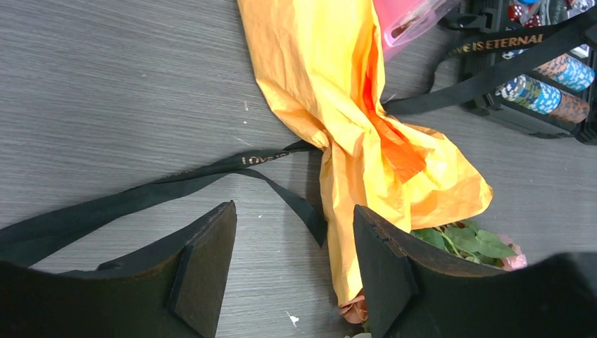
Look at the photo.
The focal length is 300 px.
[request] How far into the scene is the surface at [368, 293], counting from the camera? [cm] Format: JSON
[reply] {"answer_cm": 11.5}
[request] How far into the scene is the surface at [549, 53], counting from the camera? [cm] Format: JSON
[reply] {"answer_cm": 30.2}
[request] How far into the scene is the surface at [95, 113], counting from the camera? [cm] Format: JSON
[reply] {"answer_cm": 27.4}
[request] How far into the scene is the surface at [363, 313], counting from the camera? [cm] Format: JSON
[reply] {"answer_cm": 32.3}
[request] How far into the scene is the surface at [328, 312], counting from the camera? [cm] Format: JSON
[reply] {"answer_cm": 36.4}
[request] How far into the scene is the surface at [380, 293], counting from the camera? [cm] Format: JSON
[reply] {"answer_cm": 9.9}
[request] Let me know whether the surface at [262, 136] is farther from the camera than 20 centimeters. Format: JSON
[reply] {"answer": true}
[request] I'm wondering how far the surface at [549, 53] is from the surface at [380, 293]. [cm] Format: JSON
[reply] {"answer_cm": 34.2}
